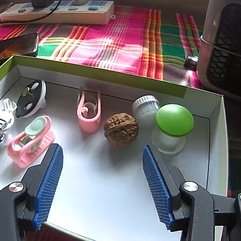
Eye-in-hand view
What's the actual width across the walnut at column 121, row 129? (in millimetres) Digits only.

29

Find the depth of the walnut at column 121, row 129. (in millimetres) Digits only.

160

Tell me how far it is between the small jar at column 146, row 108 and the walnut at column 121, row 129. (in millimetres) Digits only.

29

Which is closer to the camera if you compare the pink clip at column 89, row 111 and the pink holder at column 29, row 140?

pink holder

